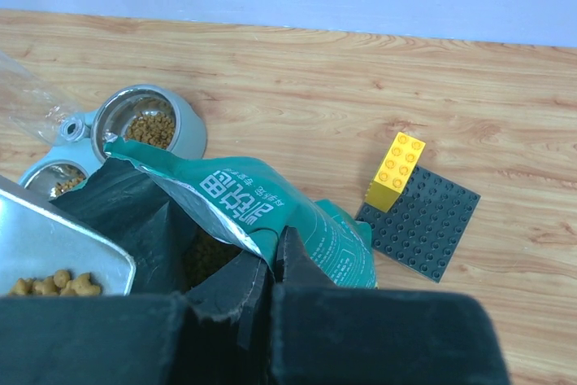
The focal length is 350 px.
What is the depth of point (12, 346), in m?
0.032
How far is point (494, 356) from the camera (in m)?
0.032
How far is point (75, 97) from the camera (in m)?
0.578
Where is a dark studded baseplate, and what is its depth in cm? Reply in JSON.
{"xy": [416, 231], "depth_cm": 45.2}
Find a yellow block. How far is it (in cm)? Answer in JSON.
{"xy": [395, 171], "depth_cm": 37.3}
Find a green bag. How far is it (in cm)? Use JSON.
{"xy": [232, 193], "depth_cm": 13.2}
